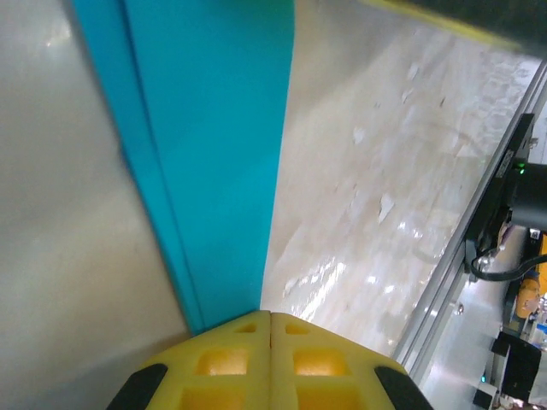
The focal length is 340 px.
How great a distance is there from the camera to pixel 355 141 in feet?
0.378

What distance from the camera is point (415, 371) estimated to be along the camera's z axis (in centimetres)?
25.5

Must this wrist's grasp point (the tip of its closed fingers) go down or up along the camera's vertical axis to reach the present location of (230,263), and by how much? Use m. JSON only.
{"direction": "up", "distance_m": 0.021}

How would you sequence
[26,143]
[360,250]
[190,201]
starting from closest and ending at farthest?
1. [26,143]
2. [190,201]
3. [360,250]

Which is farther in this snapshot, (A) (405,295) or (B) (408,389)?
(A) (405,295)

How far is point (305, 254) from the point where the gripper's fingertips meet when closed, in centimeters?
2.7

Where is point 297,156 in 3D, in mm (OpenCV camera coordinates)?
(8, -14, 94)

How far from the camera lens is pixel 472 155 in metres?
0.237

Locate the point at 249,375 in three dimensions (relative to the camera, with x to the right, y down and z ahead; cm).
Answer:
(-0.3, 3.1, 6.1)

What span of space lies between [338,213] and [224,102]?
6.3 cm

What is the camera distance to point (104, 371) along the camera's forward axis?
0.214ft

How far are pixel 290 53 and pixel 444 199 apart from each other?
0.554 feet

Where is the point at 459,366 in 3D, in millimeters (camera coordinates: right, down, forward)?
(232, 192, 403)

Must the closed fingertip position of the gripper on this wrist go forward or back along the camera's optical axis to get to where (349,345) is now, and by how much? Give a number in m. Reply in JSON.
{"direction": "back", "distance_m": 0.021}

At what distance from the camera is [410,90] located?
139mm

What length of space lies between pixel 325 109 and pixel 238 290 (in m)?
0.057

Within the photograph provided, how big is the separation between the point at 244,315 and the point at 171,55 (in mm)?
63

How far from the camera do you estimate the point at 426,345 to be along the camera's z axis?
10.22 inches

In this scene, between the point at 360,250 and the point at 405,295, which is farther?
the point at 405,295

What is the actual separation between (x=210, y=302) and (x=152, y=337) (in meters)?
0.015

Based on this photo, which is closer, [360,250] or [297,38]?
[297,38]

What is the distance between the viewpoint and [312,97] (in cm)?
9.4

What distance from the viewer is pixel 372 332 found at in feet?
0.549

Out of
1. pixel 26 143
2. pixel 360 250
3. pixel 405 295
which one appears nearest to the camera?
pixel 26 143

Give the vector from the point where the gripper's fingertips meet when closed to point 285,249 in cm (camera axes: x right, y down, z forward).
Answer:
(0.4, -2.2, 0.5)

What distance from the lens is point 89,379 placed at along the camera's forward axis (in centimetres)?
6.3

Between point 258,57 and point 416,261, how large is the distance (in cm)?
16.3
